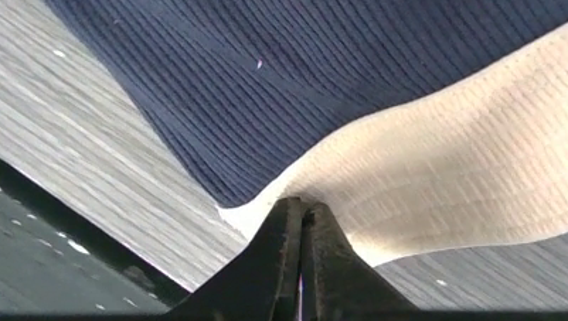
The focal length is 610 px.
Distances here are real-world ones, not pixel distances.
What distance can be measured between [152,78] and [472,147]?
0.075 metres

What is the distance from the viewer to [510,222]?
0.424 feet

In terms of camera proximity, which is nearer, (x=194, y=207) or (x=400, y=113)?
(x=400, y=113)

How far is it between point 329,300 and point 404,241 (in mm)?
58

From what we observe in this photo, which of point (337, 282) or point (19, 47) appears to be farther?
point (19, 47)

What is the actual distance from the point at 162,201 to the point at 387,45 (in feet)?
0.274

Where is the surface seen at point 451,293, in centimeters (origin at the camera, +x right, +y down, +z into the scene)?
(4.3, 3.4, 15.6)

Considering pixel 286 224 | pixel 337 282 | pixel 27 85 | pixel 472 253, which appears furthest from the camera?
pixel 27 85

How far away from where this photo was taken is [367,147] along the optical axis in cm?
13.4

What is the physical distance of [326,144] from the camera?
138 mm

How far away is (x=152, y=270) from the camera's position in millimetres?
192

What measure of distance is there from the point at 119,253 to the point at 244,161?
0.069 m

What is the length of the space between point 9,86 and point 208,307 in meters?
0.119

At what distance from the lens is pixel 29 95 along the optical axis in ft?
0.568

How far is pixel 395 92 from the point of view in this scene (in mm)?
128

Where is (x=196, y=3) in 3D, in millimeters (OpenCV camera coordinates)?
(-19, -34, 133)

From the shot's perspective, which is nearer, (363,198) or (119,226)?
(363,198)

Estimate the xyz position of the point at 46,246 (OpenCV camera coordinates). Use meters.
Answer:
(-0.076, 0.028, 0.201)

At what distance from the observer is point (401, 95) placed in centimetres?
12.8

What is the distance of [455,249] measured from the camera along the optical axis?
14.9 cm

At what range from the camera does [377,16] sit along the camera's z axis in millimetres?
120

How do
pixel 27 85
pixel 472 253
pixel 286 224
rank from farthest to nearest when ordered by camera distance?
pixel 27 85, pixel 472 253, pixel 286 224
